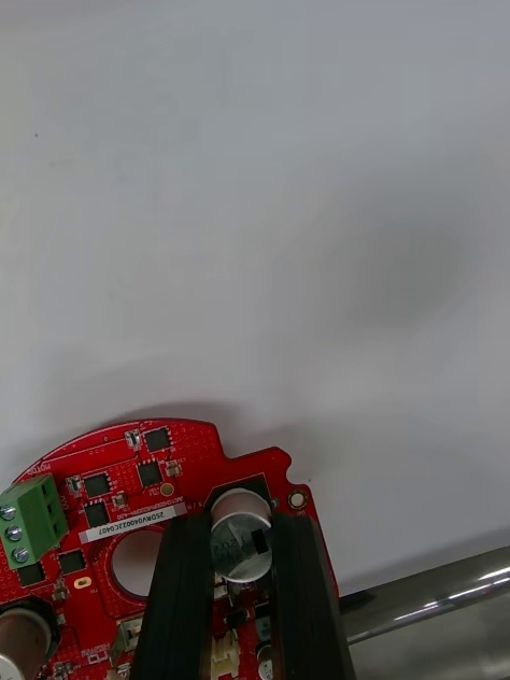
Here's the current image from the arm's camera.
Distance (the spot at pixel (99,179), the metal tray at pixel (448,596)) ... 17.6 centimeters
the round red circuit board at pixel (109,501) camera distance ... 11.3 centimeters
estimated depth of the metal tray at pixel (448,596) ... 15.2 centimeters
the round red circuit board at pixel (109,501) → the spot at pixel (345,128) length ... 11.7 centimeters
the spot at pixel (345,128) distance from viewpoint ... 10.8 centimeters
